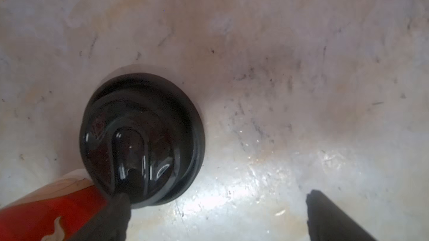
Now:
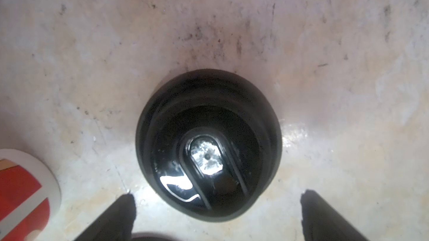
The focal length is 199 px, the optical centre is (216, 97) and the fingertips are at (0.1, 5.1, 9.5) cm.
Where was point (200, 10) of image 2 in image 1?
[254, 54]
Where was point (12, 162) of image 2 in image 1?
[90, 181]
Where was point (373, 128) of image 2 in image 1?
out of view
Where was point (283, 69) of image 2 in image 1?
[335, 107]
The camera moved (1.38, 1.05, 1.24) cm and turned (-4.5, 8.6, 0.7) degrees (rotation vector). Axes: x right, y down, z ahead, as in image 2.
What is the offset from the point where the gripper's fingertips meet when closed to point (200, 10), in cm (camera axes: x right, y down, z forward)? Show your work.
Match in image 1: (254, 54)
Lens distortion: small, but non-square pixels can throw off triangulation
Depth ≈ 11.2 cm
Right of the camera ≈ -0.9 cm
Down from the camera ≈ -4.6 cm
From the fingertips = (right, down, depth) - fingertips = (-0.9, -4.6, 11.2) - (0.1, 5.1, 9.5) = (-1.0, -9.7, 1.7) cm
Between the fingers? no
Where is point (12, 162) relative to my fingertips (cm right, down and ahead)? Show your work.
Match in image 1: (90, 181)
Lens distortion: small
Corrected for the turn = (90, 181) rotated by (4.5, -8.6, -0.7) degrees = (50, 173)
Shift in x = 50 - 12 = 38 px
Pixels from centre = 50 - 216 = -166 px
Depth = (focal length * move right - pixels from centre * move ahead) / shift = (199 * 1.38 - (-166) * 1.24) / 38 = (274.62 - (-205.84)) / 38 = 480.46 / 38 = 12.6 cm
Right of the camera ≈ -13.0 cm
Down from the camera ≈ 3.9 cm
From the fingertips = (right, down, depth) - fingertips = (-13.0, 3.9, 12.6) - (0.1, 5.1, 9.5) = (-13.1, -1.2, 3.1) cm
Between the fingers? no
